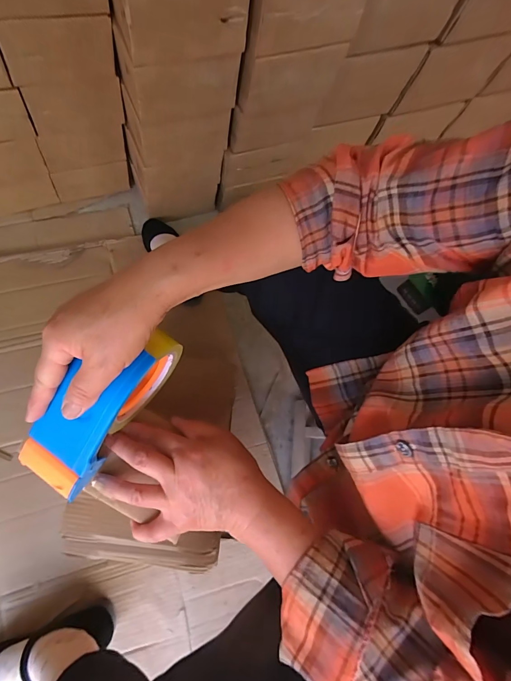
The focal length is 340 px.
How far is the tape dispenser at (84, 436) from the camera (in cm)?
29.8
